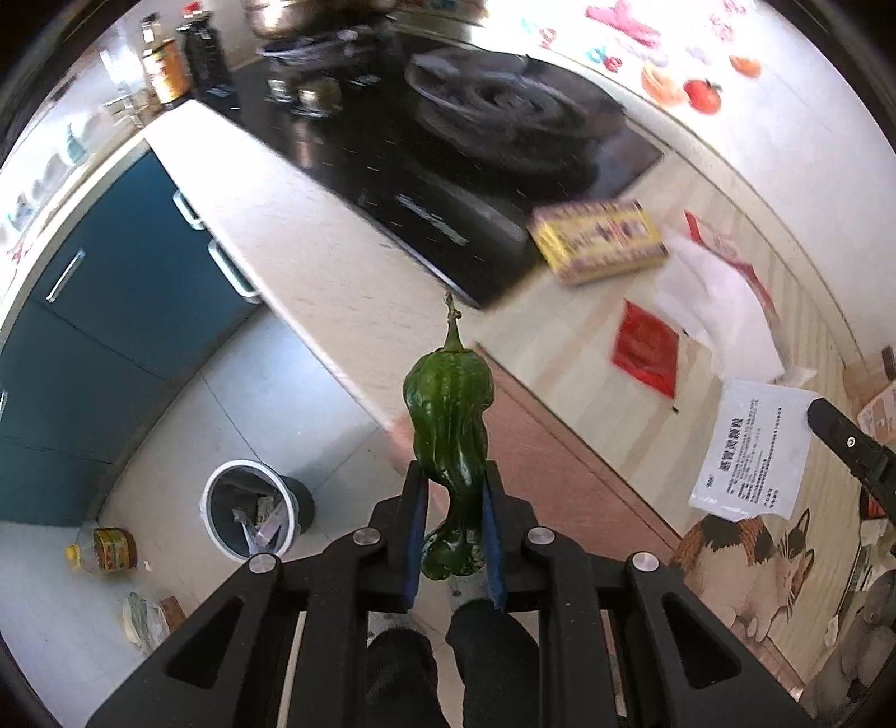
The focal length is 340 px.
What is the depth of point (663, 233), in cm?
28.5
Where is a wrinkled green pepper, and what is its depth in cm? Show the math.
Position in the image: (448, 414)
Endpoints: (413, 442), (486, 434)
Size in pixels = √((486 − 413)² + (442 − 434)²) = 73 px
Real size ≈ 2.4 cm
Distance from the camera = focal length × real size ÷ size in pixels = 340 × 2.4 ÷ 73 = 11.2 cm
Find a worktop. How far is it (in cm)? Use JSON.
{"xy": [314, 246], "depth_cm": 26.5}
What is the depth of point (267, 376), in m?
0.988
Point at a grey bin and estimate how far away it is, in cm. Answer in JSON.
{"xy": [252, 510], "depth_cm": 76.3}
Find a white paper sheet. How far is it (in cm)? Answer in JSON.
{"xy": [712, 302], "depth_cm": 26.1}
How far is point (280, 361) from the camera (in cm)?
100.2
